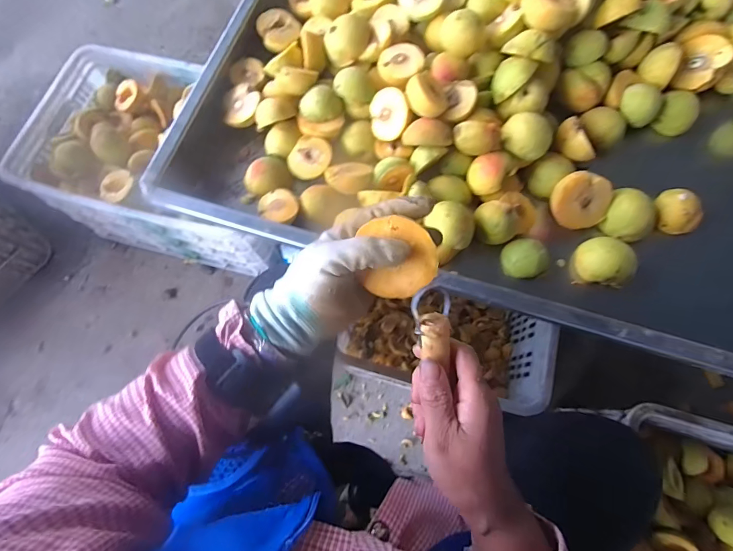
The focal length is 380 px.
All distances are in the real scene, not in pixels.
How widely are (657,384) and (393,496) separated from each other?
2.668ft

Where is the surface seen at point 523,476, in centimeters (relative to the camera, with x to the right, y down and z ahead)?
(21.0, 26.7, 50.7)

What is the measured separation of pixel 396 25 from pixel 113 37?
1116 mm

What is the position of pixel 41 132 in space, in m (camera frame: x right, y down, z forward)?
(-0.681, -0.301, 0.797)

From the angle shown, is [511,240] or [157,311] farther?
[157,311]

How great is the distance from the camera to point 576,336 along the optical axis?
834mm

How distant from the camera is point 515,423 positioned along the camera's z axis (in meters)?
0.54

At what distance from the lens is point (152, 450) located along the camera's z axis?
0.27 meters

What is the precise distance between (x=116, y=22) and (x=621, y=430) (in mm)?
1644

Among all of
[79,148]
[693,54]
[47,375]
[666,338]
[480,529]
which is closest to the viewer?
[480,529]

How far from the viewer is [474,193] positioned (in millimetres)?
520

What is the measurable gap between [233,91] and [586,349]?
840mm

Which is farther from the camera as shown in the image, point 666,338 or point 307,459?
point 666,338

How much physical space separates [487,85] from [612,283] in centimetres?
31.6

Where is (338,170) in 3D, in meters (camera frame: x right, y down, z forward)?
(-0.038, -0.143, 0.516)

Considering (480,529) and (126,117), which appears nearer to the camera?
(480,529)

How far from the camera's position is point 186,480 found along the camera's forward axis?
292 mm

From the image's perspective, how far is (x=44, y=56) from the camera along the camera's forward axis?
3.793 ft

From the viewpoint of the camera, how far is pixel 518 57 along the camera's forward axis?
496mm

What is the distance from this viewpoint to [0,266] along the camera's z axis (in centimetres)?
86.9

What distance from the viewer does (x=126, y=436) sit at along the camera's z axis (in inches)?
10.61

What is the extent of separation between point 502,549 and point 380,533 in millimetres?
110

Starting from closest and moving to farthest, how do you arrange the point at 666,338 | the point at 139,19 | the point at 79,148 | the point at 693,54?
the point at 666,338
the point at 693,54
the point at 79,148
the point at 139,19
